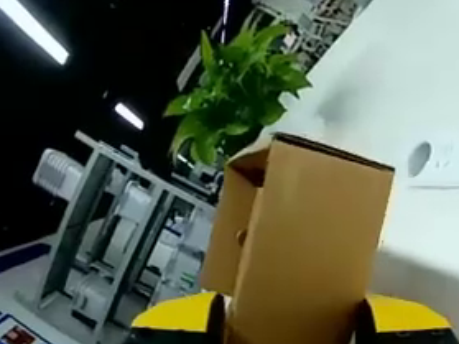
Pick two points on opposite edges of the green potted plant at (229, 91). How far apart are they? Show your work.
Actual size ~ 28.7 cm
Opposite edges: (167, 115), (298, 65)
Apparent size = sqrt((298 - 167)**2 + (115 - 65)**2) = 140 px
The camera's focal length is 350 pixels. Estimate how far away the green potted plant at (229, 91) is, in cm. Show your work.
Depth = focal length * actual size / apparent size = 350 * 28.7 / 140 = 71.8 cm
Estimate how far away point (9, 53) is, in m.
1.96
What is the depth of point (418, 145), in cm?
35.6
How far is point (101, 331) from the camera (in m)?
2.18
